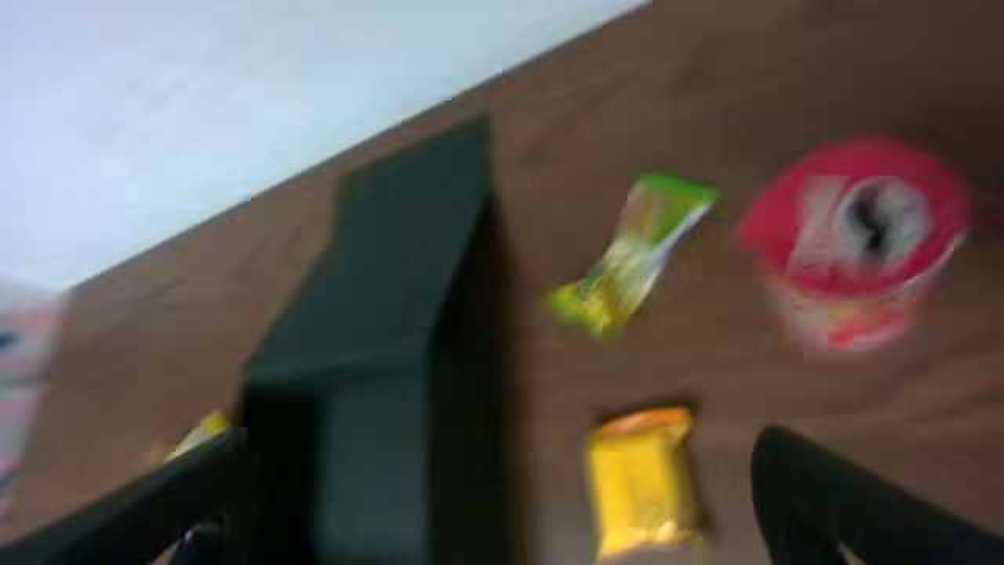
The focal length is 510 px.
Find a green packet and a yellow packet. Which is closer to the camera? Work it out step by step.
Green packet: at (593, 303), depth ~ 31.8 cm
Yellow packet: at (647, 512), depth ~ 27.7 cm
Compare the depths: 27.7 < 31.8
Answer: yellow packet
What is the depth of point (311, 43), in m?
0.469
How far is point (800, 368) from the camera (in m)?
0.279
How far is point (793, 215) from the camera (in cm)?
21.5
